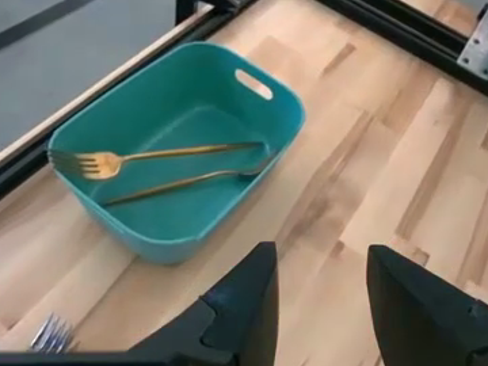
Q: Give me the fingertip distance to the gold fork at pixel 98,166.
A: 12.2 in.
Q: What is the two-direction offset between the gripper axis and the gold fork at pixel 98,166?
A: 6.6 in to the left, then 2.1 in down.
